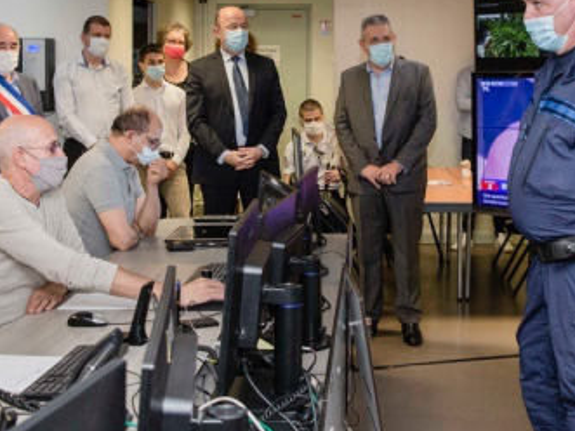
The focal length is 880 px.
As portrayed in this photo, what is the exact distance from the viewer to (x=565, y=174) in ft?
8.57

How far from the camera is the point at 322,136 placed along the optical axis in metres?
6.84

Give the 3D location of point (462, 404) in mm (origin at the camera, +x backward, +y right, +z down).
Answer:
(-4108, 788, 843)

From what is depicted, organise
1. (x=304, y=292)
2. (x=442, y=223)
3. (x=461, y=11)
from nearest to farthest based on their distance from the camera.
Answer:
(x=304, y=292) < (x=442, y=223) < (x=461, y=11)

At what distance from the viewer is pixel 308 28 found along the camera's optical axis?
10.7m

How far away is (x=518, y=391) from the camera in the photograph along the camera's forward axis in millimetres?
4248

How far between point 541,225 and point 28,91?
3.63 m

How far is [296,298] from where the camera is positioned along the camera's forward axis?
6.43ft

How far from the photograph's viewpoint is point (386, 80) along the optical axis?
194 inches

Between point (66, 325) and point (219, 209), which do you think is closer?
point (66, 325)

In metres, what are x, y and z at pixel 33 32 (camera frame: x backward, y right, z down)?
(-7.32, -2.15, -1.56)

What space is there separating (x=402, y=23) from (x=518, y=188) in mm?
6774

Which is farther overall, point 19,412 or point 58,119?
point 58,119

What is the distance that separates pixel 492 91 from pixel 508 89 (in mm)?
90

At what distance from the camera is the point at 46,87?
279 inches

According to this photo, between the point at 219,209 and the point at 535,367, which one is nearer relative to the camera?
the point at 535,367

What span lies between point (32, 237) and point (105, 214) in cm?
84

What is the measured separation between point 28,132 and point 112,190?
32.2 inches

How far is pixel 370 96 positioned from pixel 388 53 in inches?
10.3

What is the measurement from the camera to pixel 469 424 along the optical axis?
3.88 meters

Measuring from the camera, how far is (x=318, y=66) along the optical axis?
10.4m

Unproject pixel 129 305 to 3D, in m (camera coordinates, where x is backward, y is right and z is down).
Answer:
(-2.81, -0.50, 0.28)

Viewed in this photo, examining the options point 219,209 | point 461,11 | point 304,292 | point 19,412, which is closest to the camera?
point 19,412
